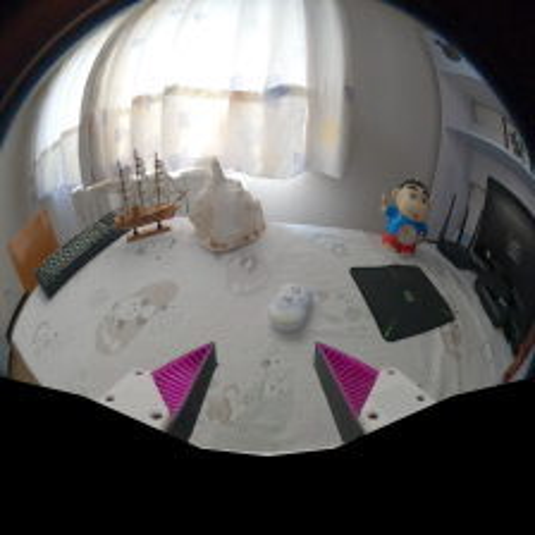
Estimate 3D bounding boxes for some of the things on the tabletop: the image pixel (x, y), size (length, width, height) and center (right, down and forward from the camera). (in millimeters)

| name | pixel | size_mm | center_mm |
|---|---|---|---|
| white computer mouse | [290, 309] | [92, 58, 27] | [38, 66, 332] |

